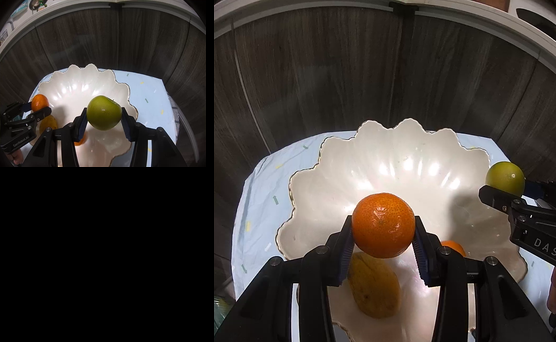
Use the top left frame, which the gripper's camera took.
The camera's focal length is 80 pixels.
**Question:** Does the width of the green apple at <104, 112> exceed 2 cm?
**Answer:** Yep.

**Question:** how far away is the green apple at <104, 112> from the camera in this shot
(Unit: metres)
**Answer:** 0.09 m or so.

